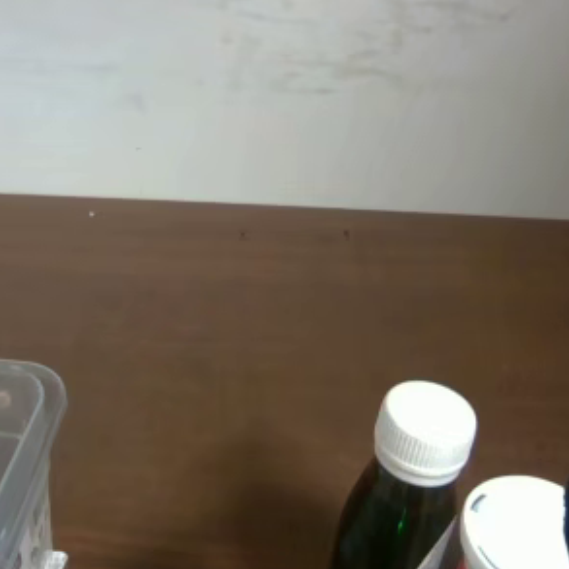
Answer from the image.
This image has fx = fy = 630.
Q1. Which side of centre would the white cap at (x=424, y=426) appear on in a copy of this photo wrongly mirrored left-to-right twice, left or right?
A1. right

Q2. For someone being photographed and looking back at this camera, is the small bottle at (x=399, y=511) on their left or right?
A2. left

